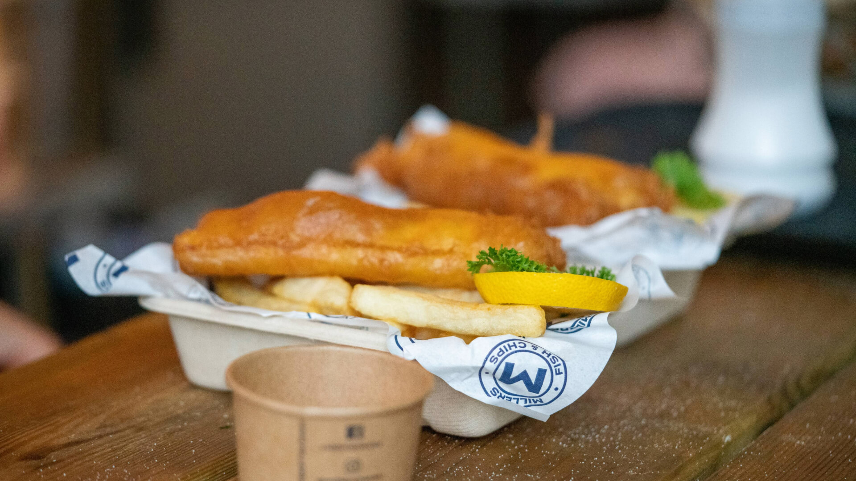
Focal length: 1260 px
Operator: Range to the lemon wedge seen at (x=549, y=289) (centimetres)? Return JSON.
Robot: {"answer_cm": 49.6}
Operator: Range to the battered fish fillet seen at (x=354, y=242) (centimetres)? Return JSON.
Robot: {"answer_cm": 53.7}
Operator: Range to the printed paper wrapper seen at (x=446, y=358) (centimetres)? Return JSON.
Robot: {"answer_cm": 49.0}
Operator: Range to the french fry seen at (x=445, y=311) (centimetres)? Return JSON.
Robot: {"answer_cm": 50.0}
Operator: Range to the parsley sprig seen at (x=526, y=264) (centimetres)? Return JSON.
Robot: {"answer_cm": 51.0}
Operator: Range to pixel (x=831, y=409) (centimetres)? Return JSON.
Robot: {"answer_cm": 54.9}
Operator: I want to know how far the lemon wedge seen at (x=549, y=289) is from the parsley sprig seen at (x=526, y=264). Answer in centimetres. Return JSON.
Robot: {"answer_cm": 1.9}
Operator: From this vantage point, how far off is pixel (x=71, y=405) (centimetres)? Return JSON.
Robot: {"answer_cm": 53.3}
